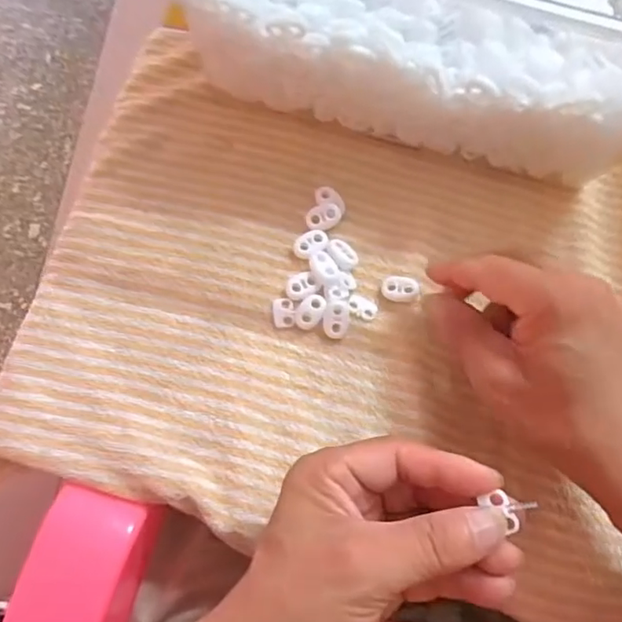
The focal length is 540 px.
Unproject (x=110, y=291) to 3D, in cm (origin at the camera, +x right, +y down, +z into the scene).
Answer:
(-11.8, -1.1, 31.6)

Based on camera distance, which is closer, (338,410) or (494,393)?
(494,393)

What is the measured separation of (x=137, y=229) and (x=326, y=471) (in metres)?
0.189

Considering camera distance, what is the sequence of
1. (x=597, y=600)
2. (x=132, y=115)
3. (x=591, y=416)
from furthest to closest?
(x=132, y=115)
(x=597, y=600)
(x=591, y=416)

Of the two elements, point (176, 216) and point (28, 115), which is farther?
point (28, 115)

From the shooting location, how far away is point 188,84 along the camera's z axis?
35.6cm

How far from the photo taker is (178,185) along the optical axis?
0.340 meters

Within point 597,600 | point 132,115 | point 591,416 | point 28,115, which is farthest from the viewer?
point 28,115

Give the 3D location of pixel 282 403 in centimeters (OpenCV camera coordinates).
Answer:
(-1.6, 5.2, 30.4)

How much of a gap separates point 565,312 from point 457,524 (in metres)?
0.100

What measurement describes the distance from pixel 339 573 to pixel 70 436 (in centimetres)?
17.1

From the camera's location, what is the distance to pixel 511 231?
0.344 metres

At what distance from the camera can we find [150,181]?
339mm

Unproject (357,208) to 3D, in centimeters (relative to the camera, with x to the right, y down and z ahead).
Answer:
(3.0, -6.6, 34.7)

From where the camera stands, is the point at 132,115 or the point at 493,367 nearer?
the point at 493,367

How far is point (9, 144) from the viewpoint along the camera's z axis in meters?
0.910

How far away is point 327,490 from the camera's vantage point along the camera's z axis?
0.743 ft

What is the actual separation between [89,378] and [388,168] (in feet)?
0.751

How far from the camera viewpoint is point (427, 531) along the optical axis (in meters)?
0.207

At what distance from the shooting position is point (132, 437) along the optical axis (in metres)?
0.289

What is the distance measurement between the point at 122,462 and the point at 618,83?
32.5 cm

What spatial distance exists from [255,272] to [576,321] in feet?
0.582

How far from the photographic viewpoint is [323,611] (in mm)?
189
